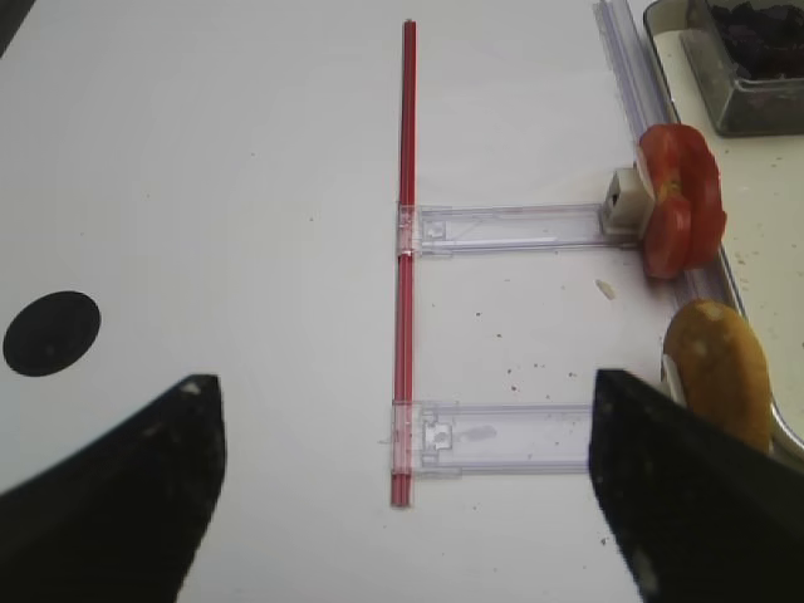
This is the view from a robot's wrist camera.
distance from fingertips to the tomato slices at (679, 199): 272 mm
